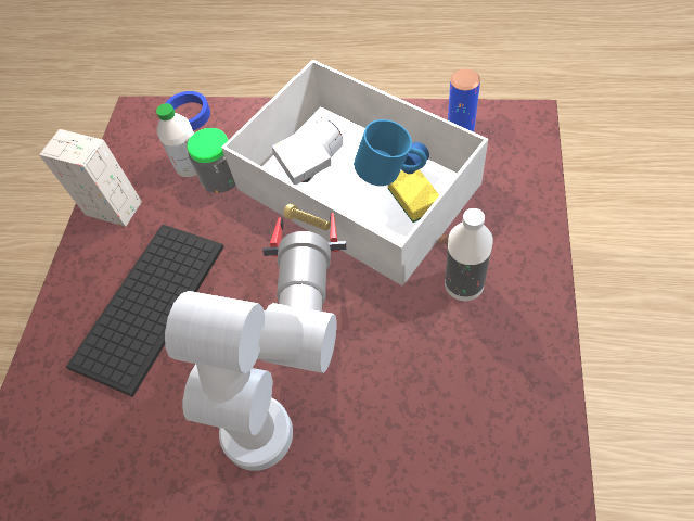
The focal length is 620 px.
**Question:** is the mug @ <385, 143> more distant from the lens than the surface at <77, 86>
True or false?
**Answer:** False.

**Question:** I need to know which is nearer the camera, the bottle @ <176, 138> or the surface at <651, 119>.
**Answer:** The bottle @ <176, 138>.

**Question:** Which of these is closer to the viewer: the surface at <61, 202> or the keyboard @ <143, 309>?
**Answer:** The keyboard @ <143, 309>.

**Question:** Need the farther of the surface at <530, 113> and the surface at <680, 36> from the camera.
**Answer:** The surface at <680, 36>.

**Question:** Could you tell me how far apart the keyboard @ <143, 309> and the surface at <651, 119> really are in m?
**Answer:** 1.775 m.

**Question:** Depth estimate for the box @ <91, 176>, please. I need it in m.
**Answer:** 1.040 m.

